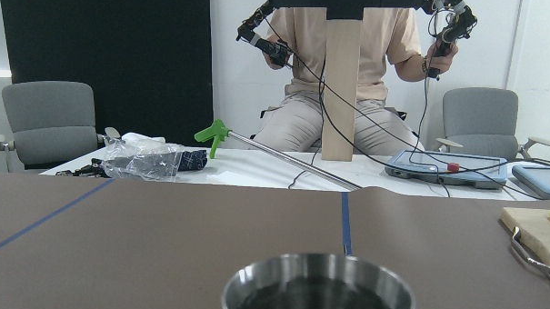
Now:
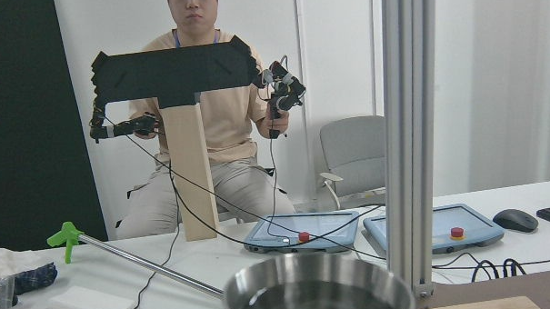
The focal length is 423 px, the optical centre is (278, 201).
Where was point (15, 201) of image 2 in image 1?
[140, 116]
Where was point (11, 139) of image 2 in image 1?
[147, 57]
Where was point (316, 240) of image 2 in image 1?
[467, 172]
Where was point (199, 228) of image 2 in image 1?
[339, 146]
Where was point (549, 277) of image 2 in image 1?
out of view
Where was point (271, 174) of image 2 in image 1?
[403, 117]
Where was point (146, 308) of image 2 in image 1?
hidden
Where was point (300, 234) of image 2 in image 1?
[449, 165]
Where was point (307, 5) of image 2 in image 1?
out of view
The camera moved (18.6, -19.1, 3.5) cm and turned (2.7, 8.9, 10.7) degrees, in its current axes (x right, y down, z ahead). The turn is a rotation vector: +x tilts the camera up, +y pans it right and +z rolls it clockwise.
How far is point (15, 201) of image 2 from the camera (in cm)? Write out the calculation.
Same point in image 1: (140, 116)
Lens distortion: small
Without the rotation = (140, 116) rotated by (-2.7, -8.9, -10.7) degrees = (52, 166)
Parallax in x = 52 − 15 = 37 px
Pixels from centre = 52 − 278 = -226 px
Depth = (focal length × move right − pixels from centre × move ahead) / parallax = (423 × 18.6 − (-226) × 3.5) / 37 = (7867.8 − (-791)) / 37 = 8658.8 / 37 = 234.0 cm
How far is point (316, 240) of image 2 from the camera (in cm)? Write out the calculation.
Same point in image 1: (467, 172)
Lens distortion: small
Without the rotation = (467, 172) rotated by (-2.7, -8.9, -10.7) degrees = (386, 166)
Parallax in y = 166 − 240 = -74 px
Pixels from centre = 166 − 201 = -35 px
Depth = (focal length × move down − pixels from centre × move ahead) / parallax = (423 × (-19.1) − (-35) × 3.5) / (-74) = (-8079.3 − (-122.5)) / (-74) = -7956.8 / (-74) = 107.5 cm
